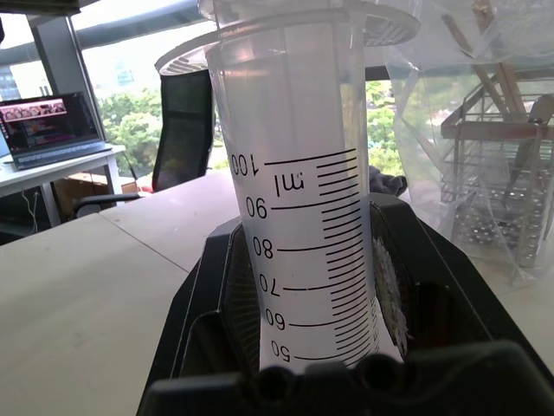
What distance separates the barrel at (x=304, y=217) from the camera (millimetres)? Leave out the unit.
78
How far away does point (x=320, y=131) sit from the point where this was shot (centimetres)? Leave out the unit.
7.4
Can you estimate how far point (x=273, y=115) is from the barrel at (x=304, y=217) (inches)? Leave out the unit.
0.9
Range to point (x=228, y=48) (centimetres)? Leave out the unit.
7.4
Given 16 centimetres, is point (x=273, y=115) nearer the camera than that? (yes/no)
yes
